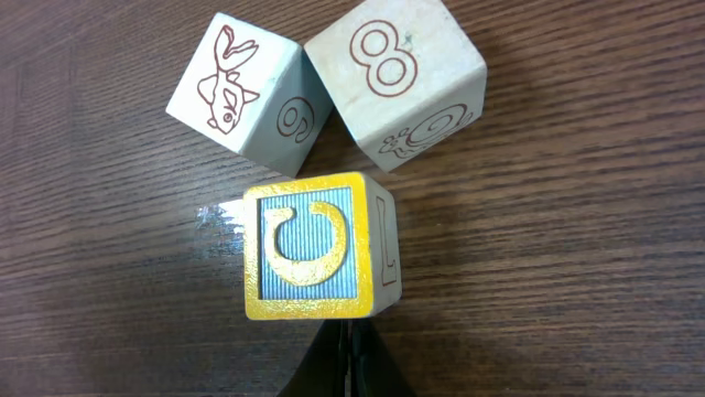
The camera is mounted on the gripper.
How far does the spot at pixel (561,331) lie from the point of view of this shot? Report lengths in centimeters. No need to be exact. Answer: Its depth is about 8 centimeters.
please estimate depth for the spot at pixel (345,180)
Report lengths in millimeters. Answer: 72 millimeters, roughly.
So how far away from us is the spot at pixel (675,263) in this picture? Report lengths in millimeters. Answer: The spot at pixel (675,263) sits about 78 millimeters away.
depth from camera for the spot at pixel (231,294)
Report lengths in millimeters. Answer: Estimated at 113 millimeters.
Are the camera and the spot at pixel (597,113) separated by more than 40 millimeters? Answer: yes
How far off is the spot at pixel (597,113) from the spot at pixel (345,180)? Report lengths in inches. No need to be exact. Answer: Straight line: 3 inches.
